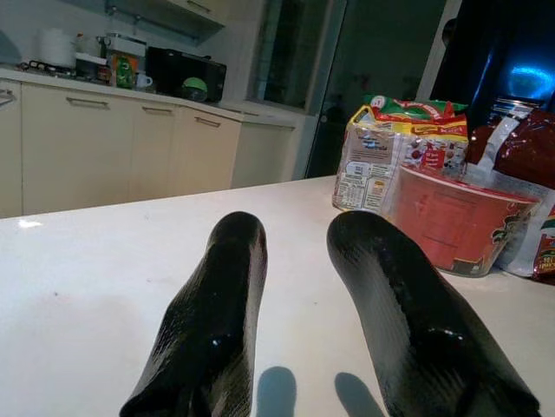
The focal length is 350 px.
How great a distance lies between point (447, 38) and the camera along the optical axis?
54.2cm

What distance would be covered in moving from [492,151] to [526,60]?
0.171 metres

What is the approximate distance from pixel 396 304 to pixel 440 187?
28.0 centimetres

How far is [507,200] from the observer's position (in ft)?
0.980

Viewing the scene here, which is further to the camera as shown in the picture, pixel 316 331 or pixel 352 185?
pixel 352 185

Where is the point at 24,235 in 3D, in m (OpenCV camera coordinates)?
(-0.164, 0.022, 0.230)

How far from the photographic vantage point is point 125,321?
17.2 cm

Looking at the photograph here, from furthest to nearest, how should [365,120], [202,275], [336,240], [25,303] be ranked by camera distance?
1. [365,120]
2. [25,303]
3. [336,240]
4. [202,275]

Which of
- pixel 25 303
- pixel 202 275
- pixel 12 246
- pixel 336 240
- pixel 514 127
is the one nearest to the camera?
pixel 202 275

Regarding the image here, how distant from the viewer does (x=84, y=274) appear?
20.3cm

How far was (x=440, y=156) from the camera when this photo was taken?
41.7 centimetres

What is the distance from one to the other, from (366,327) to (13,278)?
189mm

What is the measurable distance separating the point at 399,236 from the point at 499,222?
0.928 ft

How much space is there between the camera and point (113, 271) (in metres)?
0.213

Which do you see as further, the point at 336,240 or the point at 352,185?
the point at 352,185

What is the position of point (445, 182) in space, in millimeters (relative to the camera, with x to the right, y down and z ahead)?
(151, -19, 311)

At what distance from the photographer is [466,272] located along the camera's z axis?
330 mm

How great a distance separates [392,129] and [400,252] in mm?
392

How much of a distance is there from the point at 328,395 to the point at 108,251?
0.544 ft

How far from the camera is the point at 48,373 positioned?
0.134 meters

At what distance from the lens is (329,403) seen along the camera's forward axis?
148 mm

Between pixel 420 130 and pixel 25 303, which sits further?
pixel 420 130

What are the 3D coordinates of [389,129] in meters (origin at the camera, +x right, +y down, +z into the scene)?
(0.142, -0.092, 0.436)
